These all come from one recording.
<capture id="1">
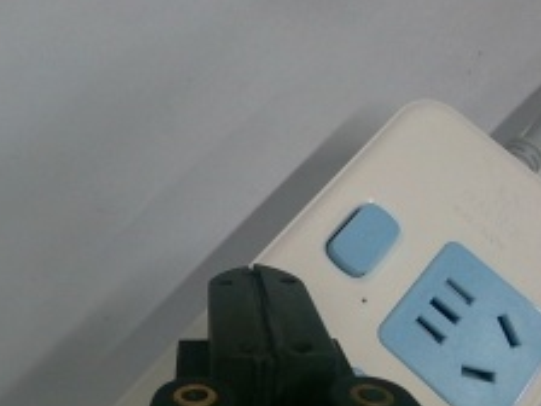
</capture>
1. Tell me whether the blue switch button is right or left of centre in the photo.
Right.
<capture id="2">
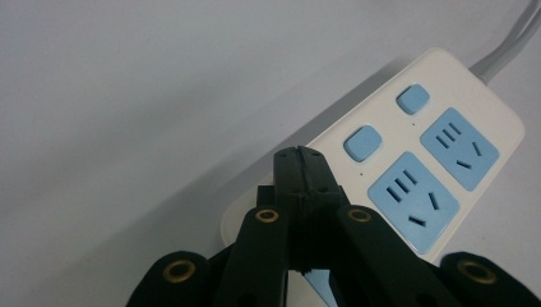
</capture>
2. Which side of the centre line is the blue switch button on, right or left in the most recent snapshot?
Right.
